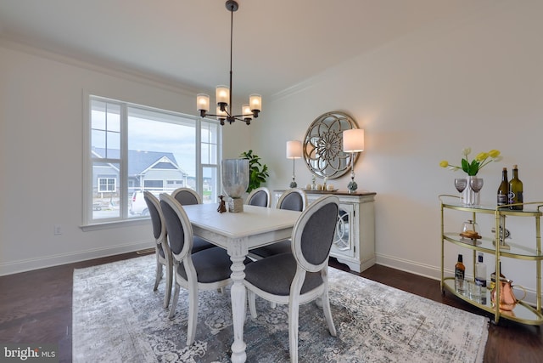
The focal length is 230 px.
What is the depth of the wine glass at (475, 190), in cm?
194.2
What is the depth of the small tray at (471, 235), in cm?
203.1
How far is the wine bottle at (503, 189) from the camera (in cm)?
189.6
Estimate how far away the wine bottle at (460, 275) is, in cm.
211.9
